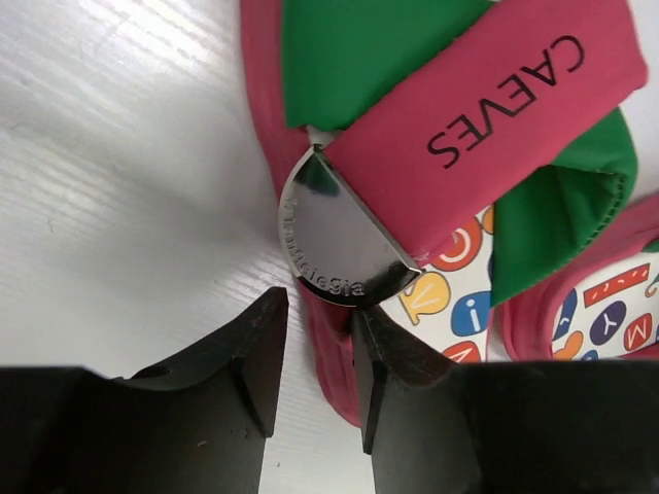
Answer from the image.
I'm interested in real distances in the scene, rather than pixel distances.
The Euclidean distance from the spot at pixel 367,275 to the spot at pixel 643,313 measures 7.7 in.
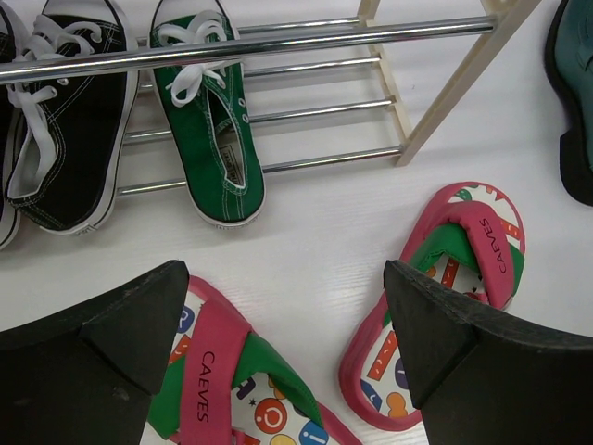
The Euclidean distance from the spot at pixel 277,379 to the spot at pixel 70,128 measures 10.3 in.
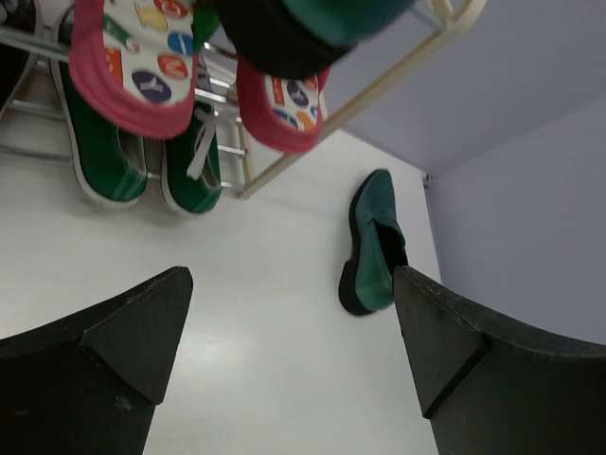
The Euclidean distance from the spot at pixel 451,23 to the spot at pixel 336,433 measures 20.1 in.
